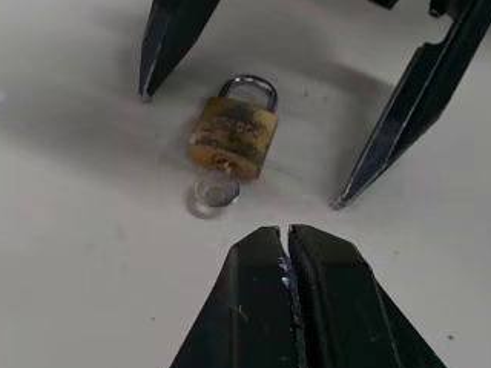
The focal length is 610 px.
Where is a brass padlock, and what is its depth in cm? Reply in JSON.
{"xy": [230, 140], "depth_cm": 17.3}
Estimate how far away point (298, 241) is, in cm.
8.6
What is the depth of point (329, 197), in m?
0.171
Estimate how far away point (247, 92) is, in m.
0.192
